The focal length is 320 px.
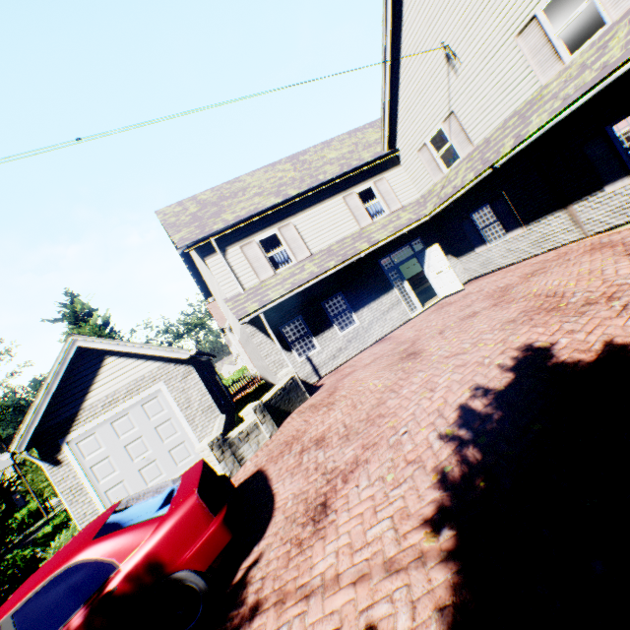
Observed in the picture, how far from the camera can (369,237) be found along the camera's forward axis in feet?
42.6

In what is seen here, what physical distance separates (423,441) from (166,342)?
63.7 m

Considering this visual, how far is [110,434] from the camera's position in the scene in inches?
415

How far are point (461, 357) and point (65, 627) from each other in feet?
20.5

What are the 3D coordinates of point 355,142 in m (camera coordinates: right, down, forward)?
(2.29, -9.67, 17.62)

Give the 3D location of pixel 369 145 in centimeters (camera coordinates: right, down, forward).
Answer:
(283, -879, 1631)

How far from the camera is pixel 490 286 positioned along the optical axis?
10914mm

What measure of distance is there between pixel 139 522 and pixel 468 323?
741 centimetres

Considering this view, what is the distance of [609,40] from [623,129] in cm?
548

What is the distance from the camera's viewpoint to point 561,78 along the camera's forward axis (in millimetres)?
8219

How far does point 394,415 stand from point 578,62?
990 centimetres

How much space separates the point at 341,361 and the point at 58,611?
1024cm

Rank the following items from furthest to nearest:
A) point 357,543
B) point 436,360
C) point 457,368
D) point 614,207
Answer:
point 614,207, point 436,360, point 457,368, point 357,543

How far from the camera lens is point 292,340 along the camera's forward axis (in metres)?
12.8

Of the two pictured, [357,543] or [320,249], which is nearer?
[357,543]

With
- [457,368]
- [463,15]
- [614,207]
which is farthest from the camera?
[463,15]

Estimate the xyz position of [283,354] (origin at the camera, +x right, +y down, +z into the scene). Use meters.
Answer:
(-1.10, 1.41, 11.12)

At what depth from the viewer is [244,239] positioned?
1255cm

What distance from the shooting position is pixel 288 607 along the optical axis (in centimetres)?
296

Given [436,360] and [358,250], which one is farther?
[358,250]

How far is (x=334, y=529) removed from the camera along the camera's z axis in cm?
345

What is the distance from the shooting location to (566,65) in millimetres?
8219

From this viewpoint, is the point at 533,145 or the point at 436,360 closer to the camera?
the point at 436,360
